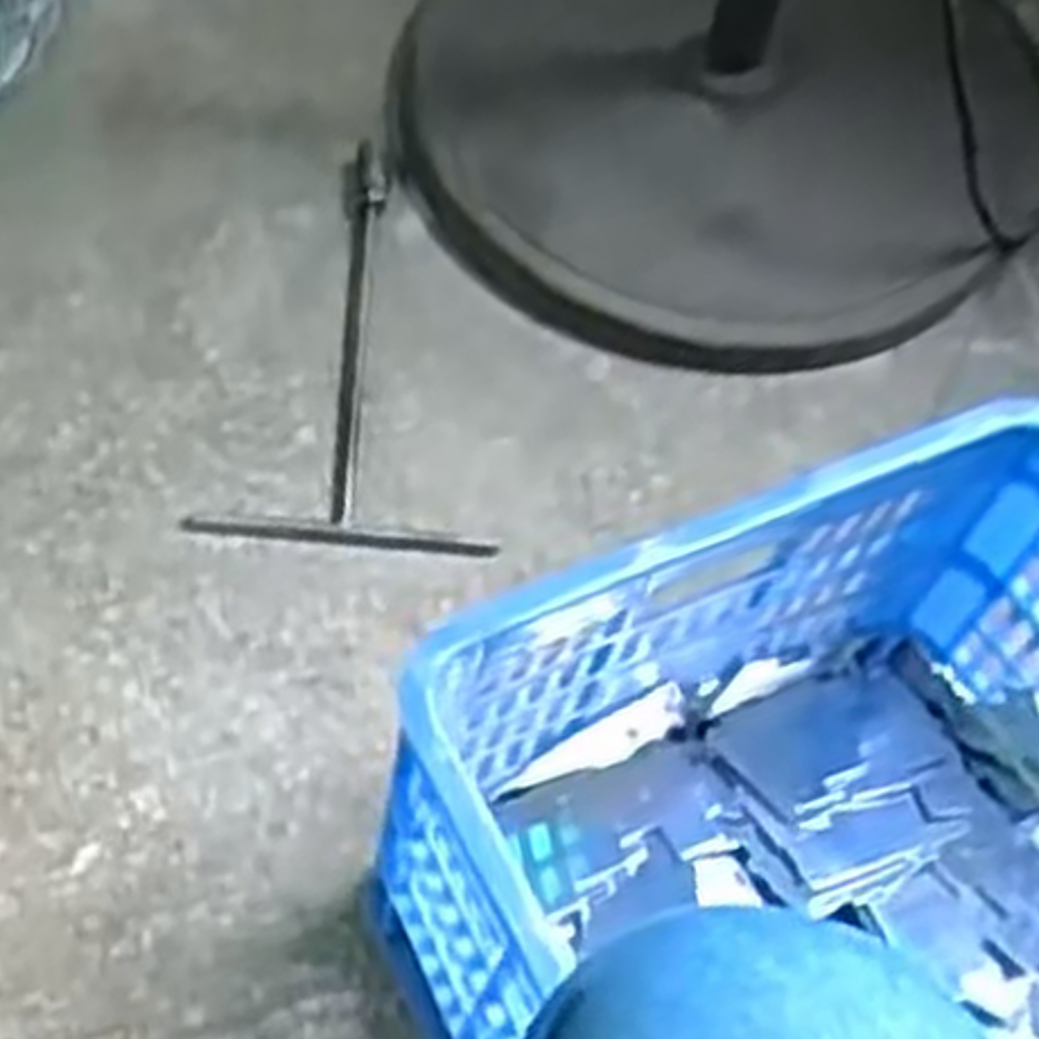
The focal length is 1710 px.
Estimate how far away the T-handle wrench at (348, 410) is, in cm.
104.6
